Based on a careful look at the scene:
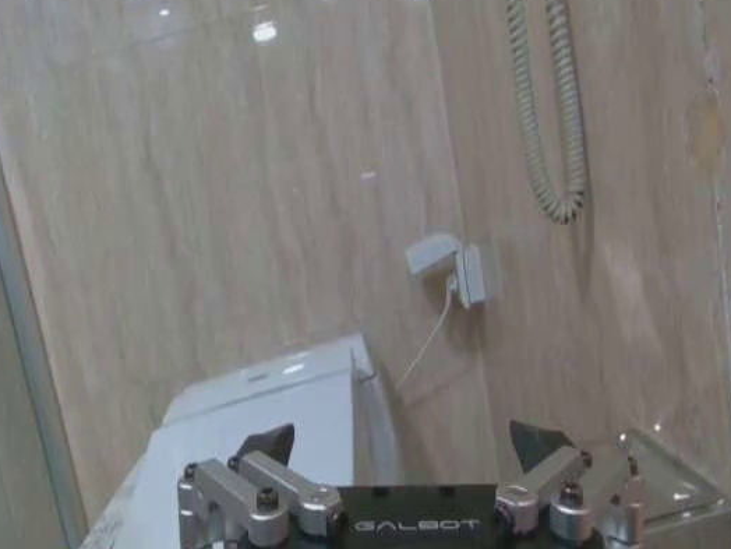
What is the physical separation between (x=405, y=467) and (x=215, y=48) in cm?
82.2

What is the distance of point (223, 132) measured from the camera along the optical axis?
104.2cm

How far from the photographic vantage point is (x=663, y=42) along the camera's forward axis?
279 mm

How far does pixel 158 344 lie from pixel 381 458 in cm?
53.9

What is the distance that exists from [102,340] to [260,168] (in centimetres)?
46.0

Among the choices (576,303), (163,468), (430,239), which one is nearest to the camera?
(576,303)

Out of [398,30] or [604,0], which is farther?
[398,30]

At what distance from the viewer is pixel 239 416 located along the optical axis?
717 millimetres

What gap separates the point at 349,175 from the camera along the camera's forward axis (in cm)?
101.7

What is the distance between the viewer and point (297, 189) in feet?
3.369

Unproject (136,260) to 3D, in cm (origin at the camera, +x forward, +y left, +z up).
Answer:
(104.4, 51.6, 2.3)

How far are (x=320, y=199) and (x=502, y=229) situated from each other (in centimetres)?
45.7

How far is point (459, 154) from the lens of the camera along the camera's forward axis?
0.942 metres

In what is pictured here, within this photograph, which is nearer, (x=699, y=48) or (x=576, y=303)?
(x=699, y=48)

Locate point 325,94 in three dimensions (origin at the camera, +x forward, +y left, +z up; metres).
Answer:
(1.024, 0.087, 0.299)

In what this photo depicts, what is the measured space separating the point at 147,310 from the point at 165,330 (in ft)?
0.173

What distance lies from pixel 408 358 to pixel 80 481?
769mm

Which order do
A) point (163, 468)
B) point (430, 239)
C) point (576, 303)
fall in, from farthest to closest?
point (430, 239), point (163, 468), point (576, 303)

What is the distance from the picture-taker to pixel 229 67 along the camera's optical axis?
3.424 ft

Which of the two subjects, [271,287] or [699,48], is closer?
[699,48]

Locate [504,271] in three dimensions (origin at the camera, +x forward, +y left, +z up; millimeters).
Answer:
(719, -223, 4)

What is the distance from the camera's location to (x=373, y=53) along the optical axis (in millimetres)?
1016

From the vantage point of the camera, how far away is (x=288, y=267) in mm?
1026
